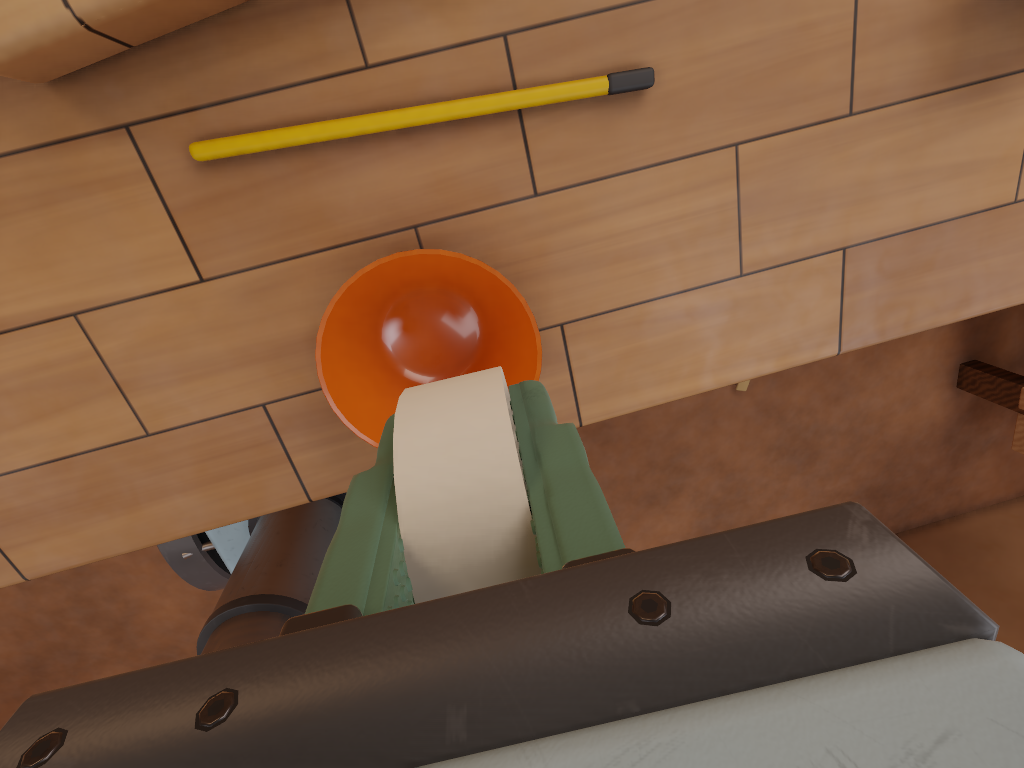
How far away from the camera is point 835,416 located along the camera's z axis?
4.725 feet

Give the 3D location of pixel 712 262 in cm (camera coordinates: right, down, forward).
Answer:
(14.5, -8.8, 36.1)

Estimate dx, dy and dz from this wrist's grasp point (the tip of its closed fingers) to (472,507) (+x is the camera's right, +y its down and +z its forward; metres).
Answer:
(0.004, 0.012, -0.053)

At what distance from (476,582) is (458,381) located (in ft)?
0.160

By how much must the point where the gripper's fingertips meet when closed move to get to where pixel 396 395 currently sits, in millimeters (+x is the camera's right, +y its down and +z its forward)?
(-66, -4, 187)

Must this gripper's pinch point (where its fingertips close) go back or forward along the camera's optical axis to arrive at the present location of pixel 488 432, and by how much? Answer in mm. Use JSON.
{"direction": "back", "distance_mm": 45}

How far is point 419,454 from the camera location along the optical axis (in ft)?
0.347

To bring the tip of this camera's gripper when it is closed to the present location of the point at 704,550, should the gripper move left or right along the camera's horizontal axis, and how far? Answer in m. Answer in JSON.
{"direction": "right", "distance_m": 0.036}

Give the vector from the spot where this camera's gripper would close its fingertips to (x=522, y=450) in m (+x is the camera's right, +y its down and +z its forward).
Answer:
(0.015, 0.003, -0.038)

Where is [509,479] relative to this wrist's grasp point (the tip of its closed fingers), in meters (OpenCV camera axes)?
(0.012, 0.007, -0.051)

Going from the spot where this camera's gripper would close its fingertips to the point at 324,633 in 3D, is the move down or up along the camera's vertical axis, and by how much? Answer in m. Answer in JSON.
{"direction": "down", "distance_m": 0.019}

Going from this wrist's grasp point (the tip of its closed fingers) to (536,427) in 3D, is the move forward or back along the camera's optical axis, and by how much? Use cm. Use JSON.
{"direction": "back", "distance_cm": 3.2}

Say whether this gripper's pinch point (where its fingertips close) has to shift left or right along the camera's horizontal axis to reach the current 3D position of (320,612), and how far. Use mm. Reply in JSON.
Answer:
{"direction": "left", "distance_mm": 18}

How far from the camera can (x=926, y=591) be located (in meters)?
0.051

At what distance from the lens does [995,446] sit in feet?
5.182

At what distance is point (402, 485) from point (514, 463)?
2.3 cm

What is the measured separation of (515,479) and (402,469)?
0.078 ft

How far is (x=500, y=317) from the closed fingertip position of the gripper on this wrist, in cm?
18.2

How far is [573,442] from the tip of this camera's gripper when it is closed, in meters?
0.048

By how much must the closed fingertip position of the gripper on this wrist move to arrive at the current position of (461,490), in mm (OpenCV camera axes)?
(2, 9, -51)
